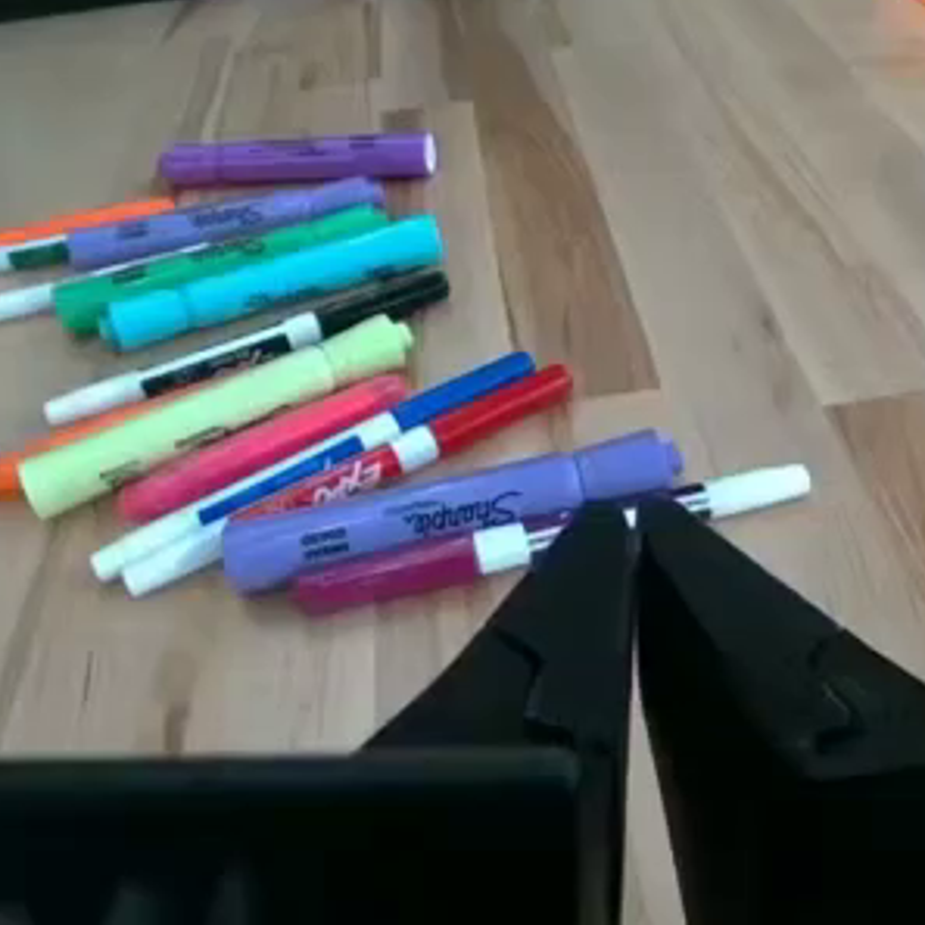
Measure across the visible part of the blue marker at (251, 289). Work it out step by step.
Actual size ≈ 12.2 cm
Endpoints: (100, 332), (436, 237)
Size in pixels = √((436 - 100)² + (332 - 237)²) = 349 px
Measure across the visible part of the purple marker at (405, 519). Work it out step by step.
Actual size ≈ 12.2 cm
Endpoints: (226, 560), (679, 459)
Size in pixels = √((679 - 226)² + (560 - 459)²) = 464 px
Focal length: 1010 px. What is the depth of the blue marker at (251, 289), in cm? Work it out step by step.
Distance from the camera = focal length × actual size / size in pixels = 1010 × 12.2 / 349 = 35.3 cm
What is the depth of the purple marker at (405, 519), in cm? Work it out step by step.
Distance from the camera = focal length × actual size / size in pixels = 1010 × 12.2 / 464 = 26.6 cm
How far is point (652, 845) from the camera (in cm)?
20.8
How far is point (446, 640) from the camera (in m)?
0.25
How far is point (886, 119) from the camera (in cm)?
44.3
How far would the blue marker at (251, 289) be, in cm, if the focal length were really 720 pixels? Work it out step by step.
Distance from the camera = focal length × actual size / size in pixels = 720 × 12.2 / 349 = 25.2 cm
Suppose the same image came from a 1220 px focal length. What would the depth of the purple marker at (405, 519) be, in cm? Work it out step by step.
Distance from the camera = focal length × actual size / size in pixels = 1220 × 12.2 / 464 = 32.1 cm
